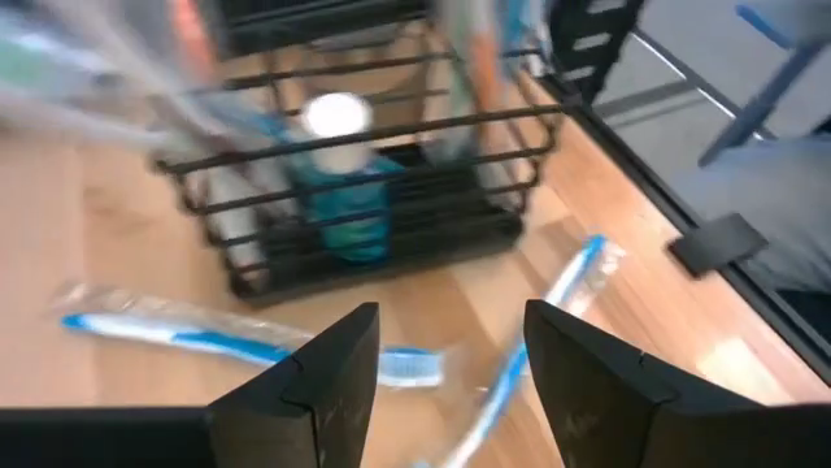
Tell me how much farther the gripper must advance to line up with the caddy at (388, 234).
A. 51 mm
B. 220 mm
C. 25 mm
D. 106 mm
D.
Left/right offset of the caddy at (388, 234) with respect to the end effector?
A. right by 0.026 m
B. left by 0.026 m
B.
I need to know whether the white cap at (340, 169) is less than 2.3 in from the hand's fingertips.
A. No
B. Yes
A.
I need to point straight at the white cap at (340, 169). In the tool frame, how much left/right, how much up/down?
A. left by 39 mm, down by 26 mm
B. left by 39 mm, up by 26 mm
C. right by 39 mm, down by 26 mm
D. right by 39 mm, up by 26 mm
B.
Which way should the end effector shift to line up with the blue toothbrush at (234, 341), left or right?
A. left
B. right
A.
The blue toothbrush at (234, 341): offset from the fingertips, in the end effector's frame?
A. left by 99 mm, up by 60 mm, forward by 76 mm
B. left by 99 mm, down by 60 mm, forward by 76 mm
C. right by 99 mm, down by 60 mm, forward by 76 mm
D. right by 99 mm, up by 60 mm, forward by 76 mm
B.
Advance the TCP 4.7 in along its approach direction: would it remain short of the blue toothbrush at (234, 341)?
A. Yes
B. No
B.
